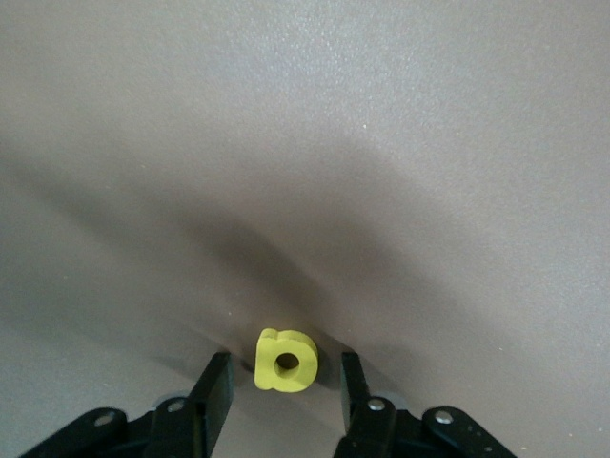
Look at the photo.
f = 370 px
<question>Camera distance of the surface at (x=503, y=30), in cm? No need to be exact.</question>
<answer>~12 cm</answer>
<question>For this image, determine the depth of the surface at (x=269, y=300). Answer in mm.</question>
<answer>~147 mm</answer>
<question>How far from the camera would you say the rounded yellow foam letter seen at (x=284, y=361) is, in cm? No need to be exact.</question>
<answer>~15 cm</answer>
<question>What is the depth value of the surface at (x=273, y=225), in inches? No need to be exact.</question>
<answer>~6 in</answer>
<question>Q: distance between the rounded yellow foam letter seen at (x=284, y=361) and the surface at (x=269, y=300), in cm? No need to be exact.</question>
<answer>~3 cm</answer>
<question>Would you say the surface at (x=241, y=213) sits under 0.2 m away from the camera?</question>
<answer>yes</answer>
